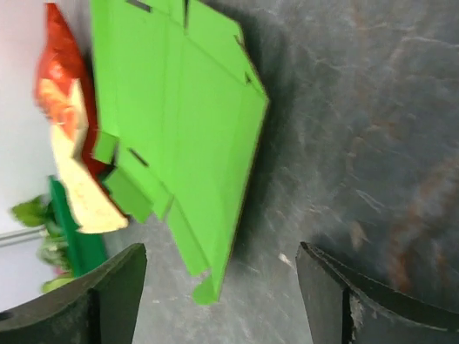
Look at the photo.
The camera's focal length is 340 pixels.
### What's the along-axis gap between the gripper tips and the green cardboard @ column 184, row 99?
11.6 centimeters.

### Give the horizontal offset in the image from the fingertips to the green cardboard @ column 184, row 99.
2.3 centimeters left.

